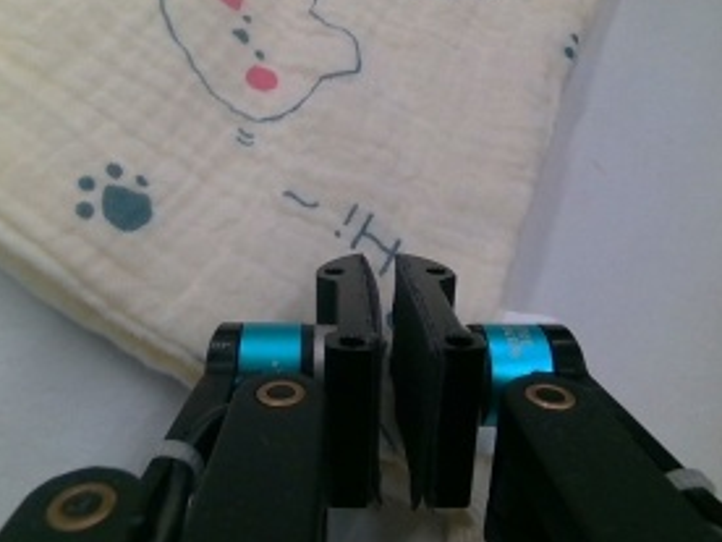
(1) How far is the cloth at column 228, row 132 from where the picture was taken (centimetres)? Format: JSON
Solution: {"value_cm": 13.3}
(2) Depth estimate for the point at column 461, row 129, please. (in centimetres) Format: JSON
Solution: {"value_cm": 15.6}
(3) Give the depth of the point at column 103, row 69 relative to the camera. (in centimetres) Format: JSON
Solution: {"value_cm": 12.3}
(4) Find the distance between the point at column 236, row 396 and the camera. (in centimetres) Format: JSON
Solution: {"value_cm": 6.8}
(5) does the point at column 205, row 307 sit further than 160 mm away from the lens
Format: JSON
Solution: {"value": false}
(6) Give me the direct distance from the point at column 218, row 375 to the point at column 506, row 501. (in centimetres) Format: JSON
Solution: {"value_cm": 4.2}
